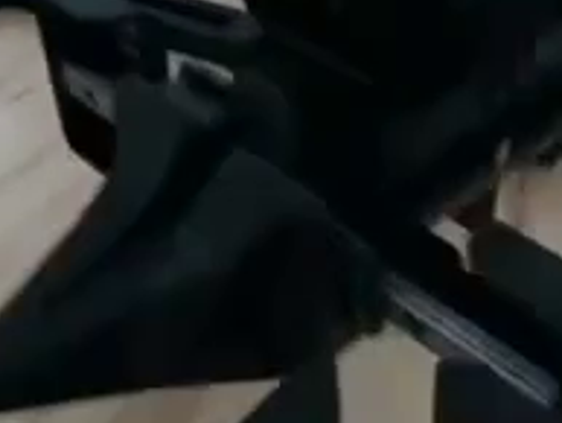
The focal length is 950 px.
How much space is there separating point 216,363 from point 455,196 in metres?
0.07

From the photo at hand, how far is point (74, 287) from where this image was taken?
0.656ft

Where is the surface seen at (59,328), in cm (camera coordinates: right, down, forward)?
(-4.5, 2.4, 19.4)

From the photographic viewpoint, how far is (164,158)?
0.21m

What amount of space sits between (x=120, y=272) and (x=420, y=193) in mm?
69

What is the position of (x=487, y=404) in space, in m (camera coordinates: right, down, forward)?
(0.020, 0.019, 0.091)

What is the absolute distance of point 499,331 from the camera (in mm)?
186

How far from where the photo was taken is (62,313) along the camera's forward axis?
19.6 centimetres

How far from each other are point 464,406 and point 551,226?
492 mm

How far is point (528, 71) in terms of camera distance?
22.9 centimetres

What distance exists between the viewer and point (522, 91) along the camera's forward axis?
0.761 feet

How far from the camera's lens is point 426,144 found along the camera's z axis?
0.21 meters

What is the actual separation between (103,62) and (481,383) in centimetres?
18.4

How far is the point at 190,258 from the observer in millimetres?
201

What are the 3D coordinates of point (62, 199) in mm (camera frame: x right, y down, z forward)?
(-109, -5, 477)

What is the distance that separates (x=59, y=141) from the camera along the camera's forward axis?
0.53 metres

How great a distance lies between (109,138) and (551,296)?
14.7 cm
